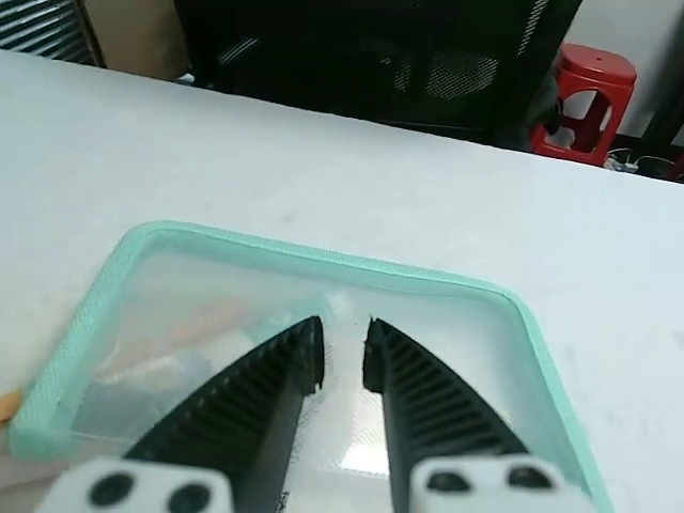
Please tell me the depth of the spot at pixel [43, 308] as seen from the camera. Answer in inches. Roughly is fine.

around 10 in

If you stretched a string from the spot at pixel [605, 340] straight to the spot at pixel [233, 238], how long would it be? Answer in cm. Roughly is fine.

around 23 cm

